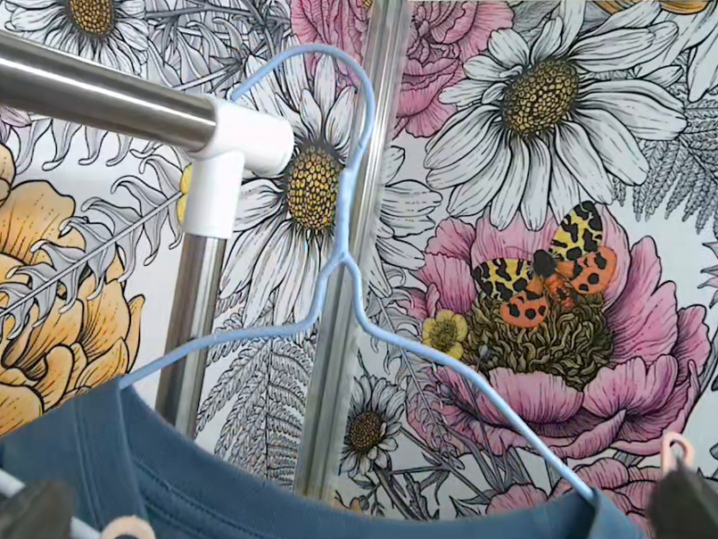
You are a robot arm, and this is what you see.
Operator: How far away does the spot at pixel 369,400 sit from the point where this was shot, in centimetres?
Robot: 78.8 centimetres
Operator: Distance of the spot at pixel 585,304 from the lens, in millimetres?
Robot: 654 millimetres
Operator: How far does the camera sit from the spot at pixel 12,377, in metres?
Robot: 0.446 metres
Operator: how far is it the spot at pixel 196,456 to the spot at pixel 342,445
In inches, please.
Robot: 22.6 inches
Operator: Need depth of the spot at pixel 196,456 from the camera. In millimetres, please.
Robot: 252 millimetres
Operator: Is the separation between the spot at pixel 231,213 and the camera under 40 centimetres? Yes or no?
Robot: yes
